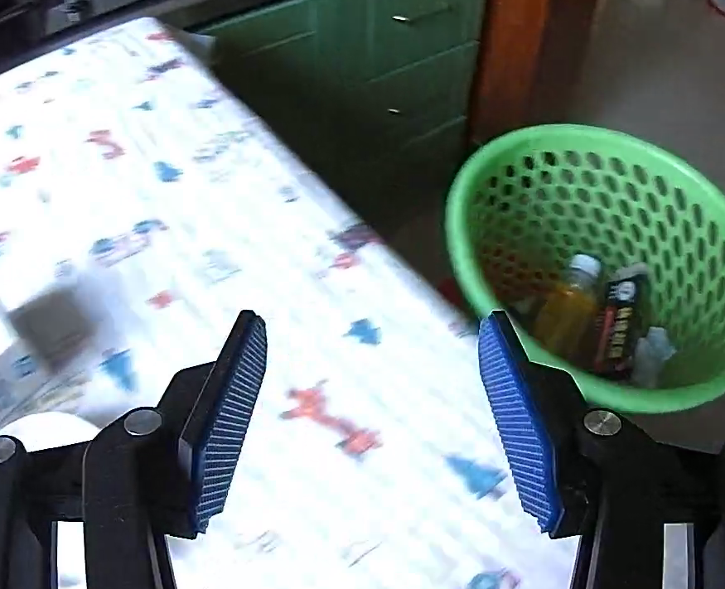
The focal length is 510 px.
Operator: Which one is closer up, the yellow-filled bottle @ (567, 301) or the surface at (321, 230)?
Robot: The surface at (321, 230)
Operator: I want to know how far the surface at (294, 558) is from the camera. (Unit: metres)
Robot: 0.207 metres
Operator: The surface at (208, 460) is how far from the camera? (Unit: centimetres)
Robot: 8.0 centimetres
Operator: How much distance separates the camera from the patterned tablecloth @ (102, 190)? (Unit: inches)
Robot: 13.2 inches
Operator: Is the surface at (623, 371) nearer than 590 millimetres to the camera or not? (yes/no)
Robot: Yes
